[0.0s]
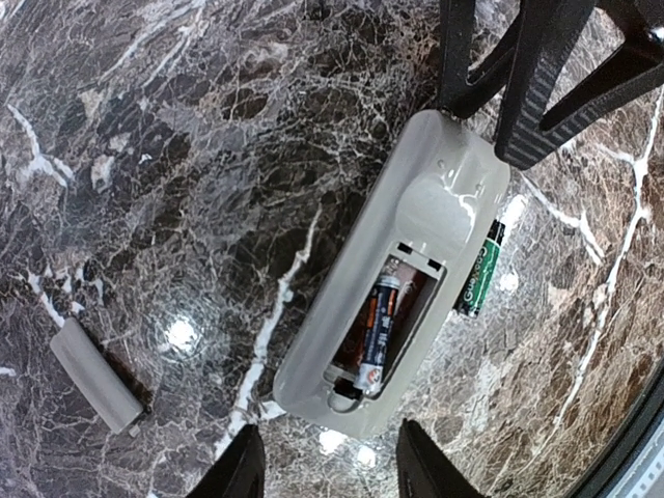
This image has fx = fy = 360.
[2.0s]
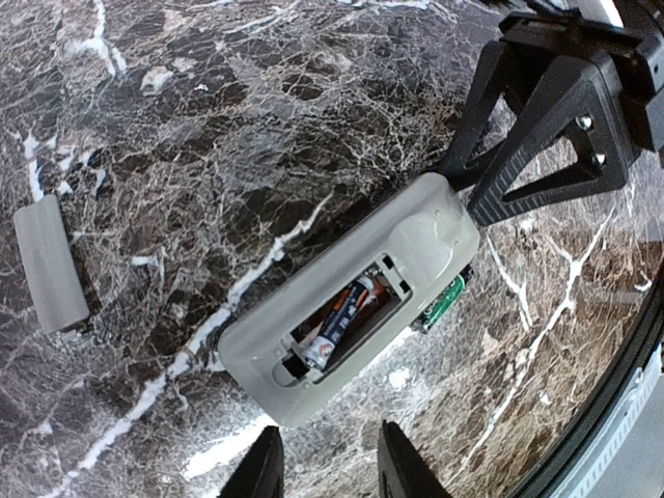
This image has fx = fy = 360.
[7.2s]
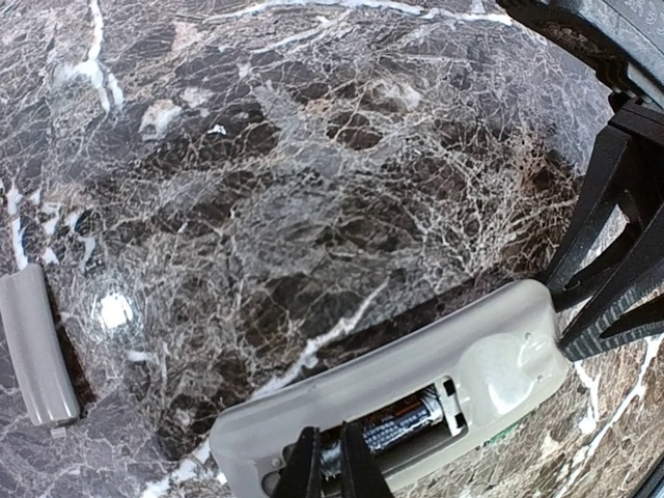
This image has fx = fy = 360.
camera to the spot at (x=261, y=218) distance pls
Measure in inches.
about 4.5 in

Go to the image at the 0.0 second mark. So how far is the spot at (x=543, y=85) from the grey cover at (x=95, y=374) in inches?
about 7.8 in

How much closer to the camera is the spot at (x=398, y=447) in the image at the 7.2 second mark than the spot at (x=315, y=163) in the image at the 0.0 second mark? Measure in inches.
1.7 in

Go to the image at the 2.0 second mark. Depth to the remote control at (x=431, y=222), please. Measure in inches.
about 6.0 in

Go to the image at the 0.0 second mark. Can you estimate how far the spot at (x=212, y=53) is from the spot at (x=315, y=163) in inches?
about 2.7 in

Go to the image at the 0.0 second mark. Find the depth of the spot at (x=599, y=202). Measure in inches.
about 5.9 in

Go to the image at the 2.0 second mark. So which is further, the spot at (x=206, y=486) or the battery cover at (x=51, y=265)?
the spot at (x=206, y=486)

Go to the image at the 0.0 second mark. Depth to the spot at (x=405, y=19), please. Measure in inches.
about 5.5 in

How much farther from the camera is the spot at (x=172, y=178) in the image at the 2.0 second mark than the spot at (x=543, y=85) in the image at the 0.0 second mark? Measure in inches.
2.6 in

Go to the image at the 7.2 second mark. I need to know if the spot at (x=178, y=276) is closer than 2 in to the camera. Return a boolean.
false

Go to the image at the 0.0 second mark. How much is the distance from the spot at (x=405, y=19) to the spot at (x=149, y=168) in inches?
about 5.3 in

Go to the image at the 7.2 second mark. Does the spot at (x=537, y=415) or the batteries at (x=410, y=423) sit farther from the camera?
the spot at (x=537, y=415)

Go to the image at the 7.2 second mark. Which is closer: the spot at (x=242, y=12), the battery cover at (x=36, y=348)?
the battery cover at (x=36, y=348)

